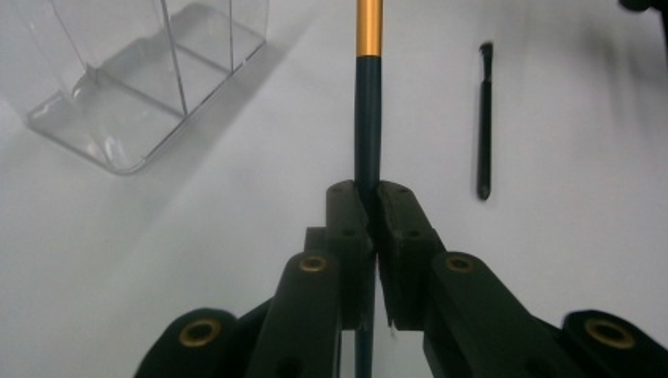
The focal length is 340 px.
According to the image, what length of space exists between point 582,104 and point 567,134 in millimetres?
46

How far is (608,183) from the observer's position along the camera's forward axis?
230 millimetres

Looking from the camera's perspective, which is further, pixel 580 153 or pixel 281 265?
pixel 580 153

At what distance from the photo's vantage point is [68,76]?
115mm

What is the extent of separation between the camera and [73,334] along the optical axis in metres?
0.122

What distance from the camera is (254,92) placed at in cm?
19.8

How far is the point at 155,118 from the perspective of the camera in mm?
155

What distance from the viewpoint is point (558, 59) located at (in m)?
0.295

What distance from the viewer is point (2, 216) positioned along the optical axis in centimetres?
13.6

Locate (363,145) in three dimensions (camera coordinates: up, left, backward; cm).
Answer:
(1.2, -0.8, -9.2)

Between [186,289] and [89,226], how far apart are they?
49 millimetres

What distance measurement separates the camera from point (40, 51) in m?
0.109

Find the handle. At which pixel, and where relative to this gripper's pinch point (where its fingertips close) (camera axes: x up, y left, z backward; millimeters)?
(366, 118), offset (26, 1, 23)

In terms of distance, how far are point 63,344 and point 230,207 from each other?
0.077 meters

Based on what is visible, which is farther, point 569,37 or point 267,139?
point 569,37

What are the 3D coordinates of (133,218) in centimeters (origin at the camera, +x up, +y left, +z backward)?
(-1.3, 8.7, -14.7)

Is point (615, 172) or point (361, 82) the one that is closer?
point (361, 82)

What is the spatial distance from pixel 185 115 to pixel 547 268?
8.23 inches
